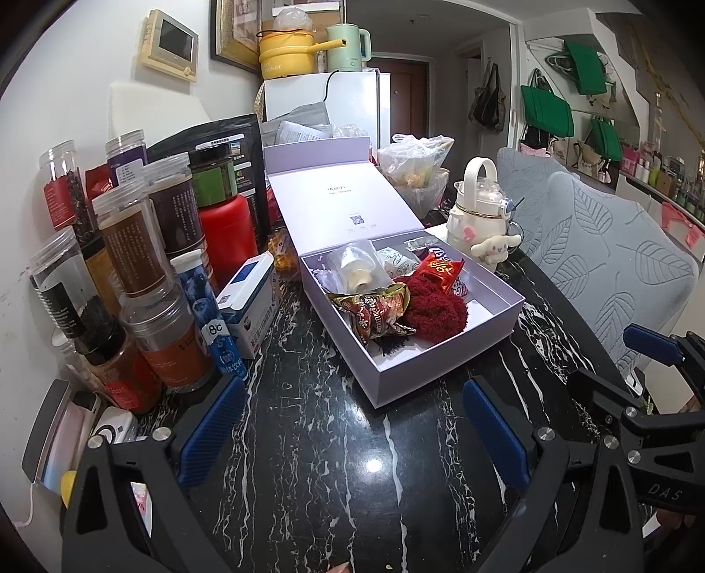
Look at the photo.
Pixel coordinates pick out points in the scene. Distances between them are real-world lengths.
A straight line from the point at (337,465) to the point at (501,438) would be 179 mm long.
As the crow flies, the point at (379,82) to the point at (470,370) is 1093 mm.
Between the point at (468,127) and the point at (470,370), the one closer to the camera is the point at (470,370).
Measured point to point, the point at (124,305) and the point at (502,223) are 498 mm apart.
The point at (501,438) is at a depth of 72 mm.
